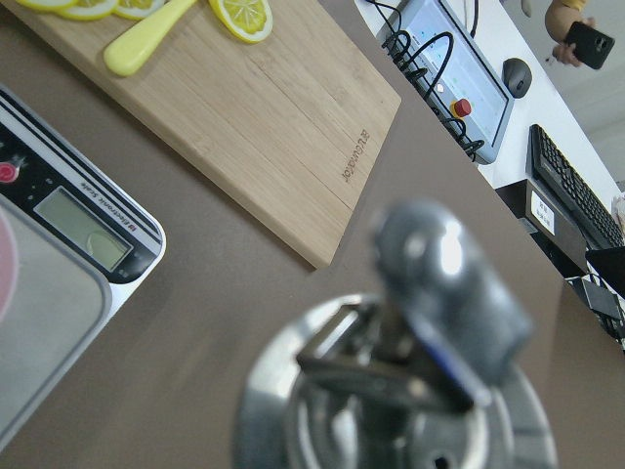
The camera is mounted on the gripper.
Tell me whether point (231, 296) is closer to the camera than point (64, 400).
No.

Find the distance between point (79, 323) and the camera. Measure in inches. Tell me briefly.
Roughly 9.4 inches from the viewpoint.

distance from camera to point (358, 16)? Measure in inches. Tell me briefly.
Point (358, 16) sits about 20.3 inches away.

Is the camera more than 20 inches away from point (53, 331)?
No.

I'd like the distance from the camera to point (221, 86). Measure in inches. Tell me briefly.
I'd estimate 14.0 inches.

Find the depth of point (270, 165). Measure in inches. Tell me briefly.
14.6 inches.

